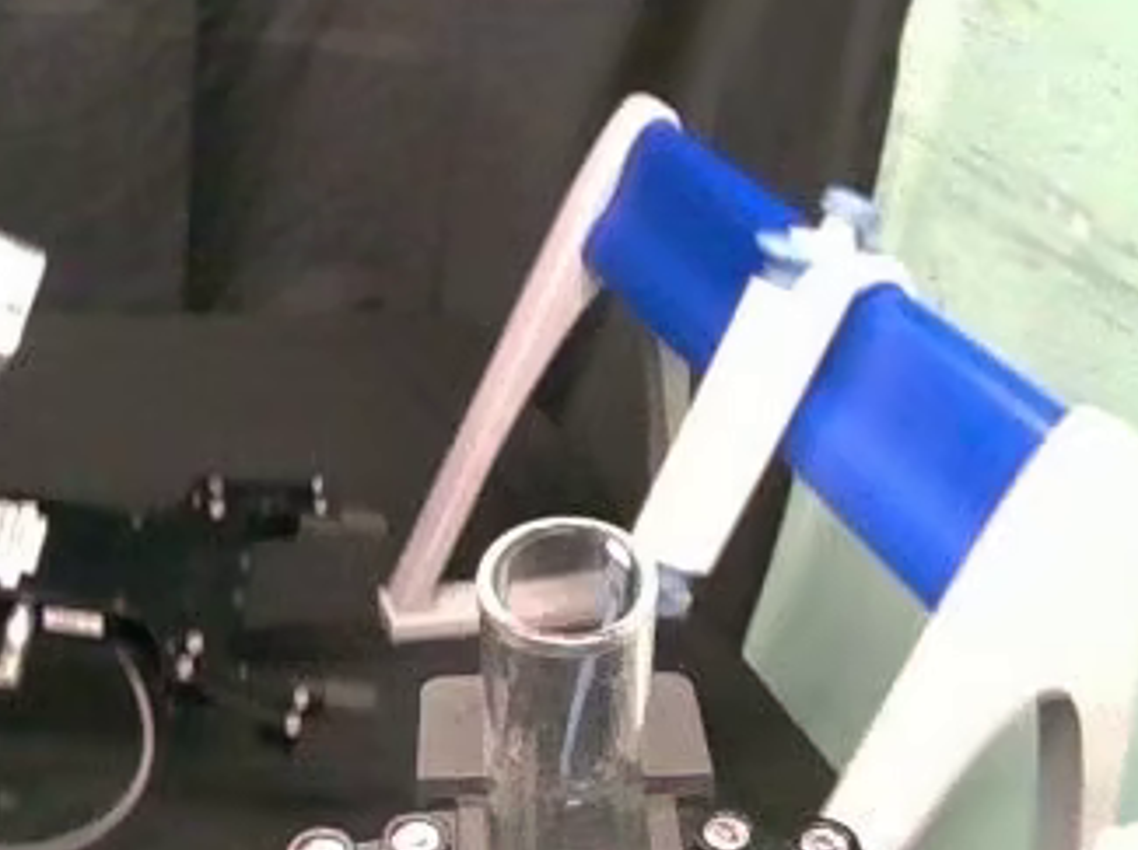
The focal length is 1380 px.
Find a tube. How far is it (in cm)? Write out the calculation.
Pixel: (569, 592)
Edge pixels: (488, 759), (639, 759)
Apparent size = 639 - 488 = 151 px
Actual size ≈ 1.8 cm
Distance from the camera = focal length * actual size / apparent size = 1380 * 1.8 / 151 = 16.5 cm
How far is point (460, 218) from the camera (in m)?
0.996
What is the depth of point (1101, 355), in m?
0.834
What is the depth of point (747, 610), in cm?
117.1
